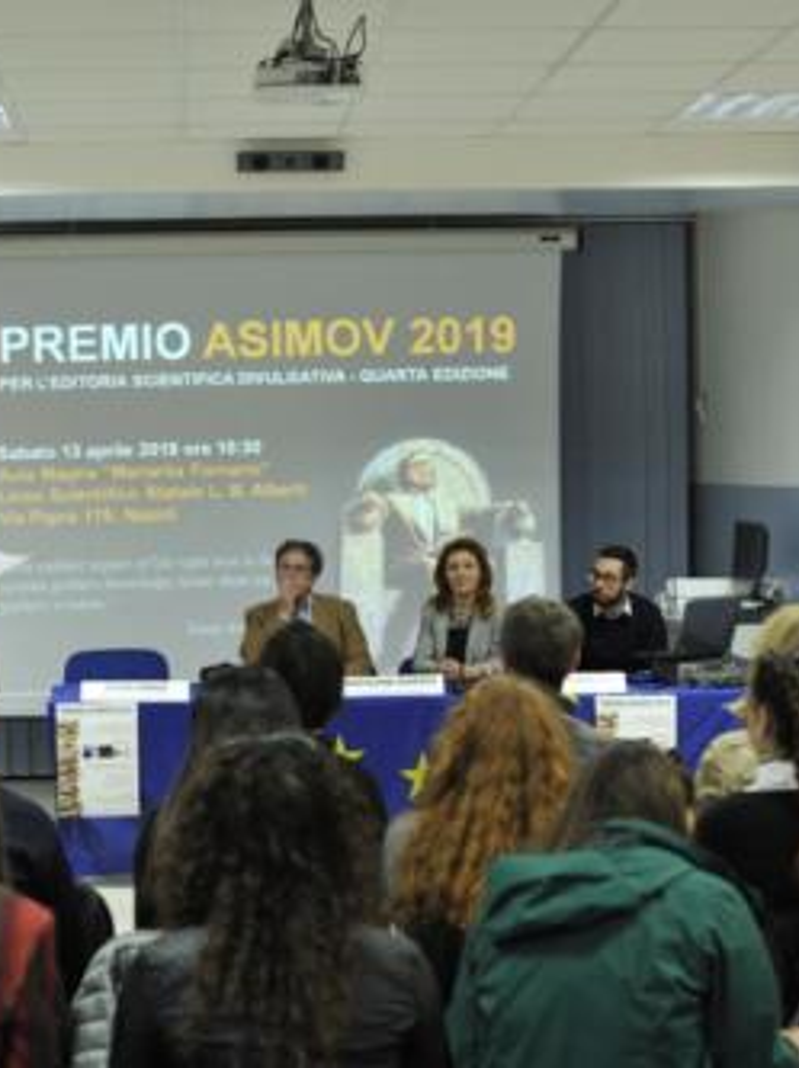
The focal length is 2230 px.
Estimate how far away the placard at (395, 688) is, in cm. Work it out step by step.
Endpoints: (343, 687), (446, 685)
Physical span ≈ 38.0 cm
Apparent span = √((446 - 343)² + (687 - 685)²) = 103 px
Distance from the camera = focal length · physical span / apparent span = 2230 · 38.0 / 103 = 822.7 cm
